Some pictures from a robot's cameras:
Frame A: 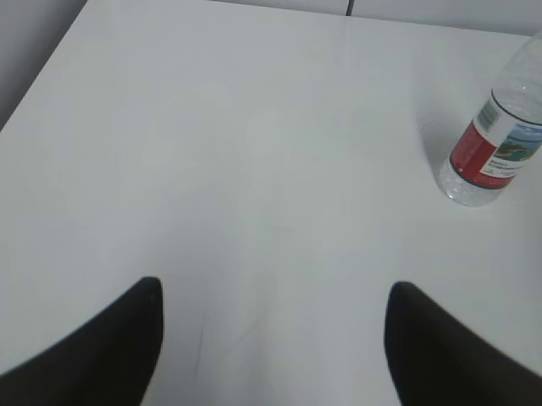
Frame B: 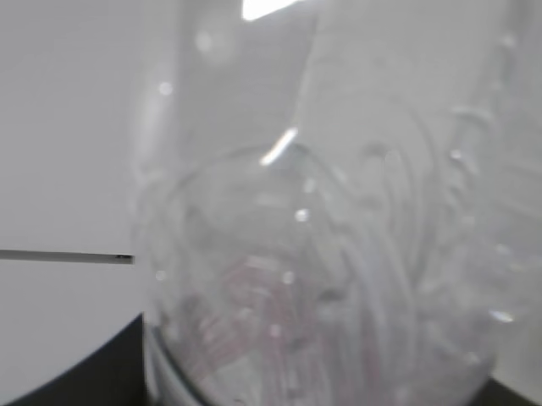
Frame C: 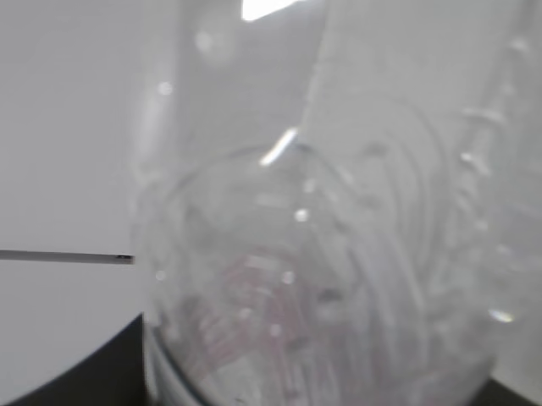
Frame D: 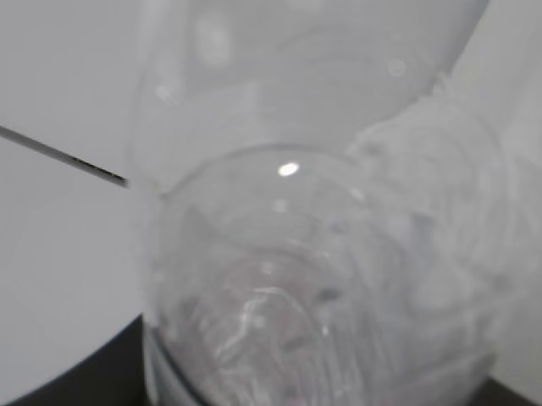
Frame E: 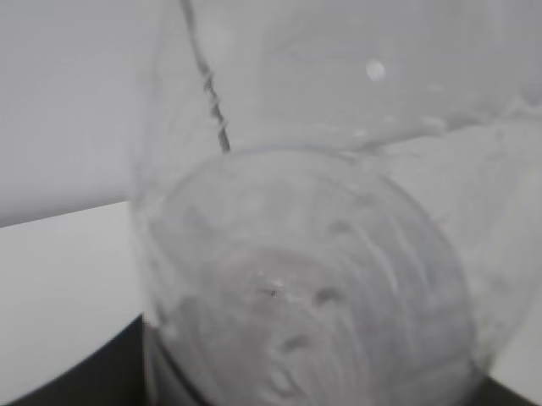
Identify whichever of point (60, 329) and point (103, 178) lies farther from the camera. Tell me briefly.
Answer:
Given point (60, 329) and point (103, 178), the farther one from the lens is point (103, 178).
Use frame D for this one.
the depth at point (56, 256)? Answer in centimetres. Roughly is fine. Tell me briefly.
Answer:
The range from the camera to point (56, 256) is 38cm.
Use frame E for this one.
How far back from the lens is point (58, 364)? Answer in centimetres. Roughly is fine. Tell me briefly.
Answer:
Point (58, 364) has a depth from the camera of 26cm.
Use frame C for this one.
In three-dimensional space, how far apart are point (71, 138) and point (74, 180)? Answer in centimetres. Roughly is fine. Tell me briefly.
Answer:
The Euclidean distance from point (71, 138) to point (74, 180) measures 4cm.
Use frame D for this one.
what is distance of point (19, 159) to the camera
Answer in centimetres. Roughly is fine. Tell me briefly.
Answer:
From where the picture was taken, point (19, 159) is about 35cm away.
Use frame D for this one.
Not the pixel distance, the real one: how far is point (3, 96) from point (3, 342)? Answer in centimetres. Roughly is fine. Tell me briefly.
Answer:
Between point (3, 96) and point (3, 342), the distance is 22cm.
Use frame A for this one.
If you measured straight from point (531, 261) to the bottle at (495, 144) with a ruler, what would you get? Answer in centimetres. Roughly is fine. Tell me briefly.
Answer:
The segment joining point (531, 261) and the bottle at (495, 144) has a length of 12cm.
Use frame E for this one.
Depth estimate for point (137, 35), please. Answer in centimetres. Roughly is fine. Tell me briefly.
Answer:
Relative to the camera, point (137, 35) sits at a depth of 34cm.
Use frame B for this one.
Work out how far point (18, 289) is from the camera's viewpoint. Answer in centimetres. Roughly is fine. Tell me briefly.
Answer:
Point (18, 289) appears at a camera distance of 36cm.
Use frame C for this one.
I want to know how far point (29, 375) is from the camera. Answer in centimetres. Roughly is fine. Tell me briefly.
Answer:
From where the picture was taken, point (29, 375) is about 36cm away.
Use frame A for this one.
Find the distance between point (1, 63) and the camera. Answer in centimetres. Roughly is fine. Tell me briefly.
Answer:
Point (1, 63) appears at a camera distance of 52cm.
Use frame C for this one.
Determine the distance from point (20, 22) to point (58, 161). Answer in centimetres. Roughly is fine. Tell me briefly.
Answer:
The direct distance between point (20, 22) and point (58, 161) works out to 12cm.
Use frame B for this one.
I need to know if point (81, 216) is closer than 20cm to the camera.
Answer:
No
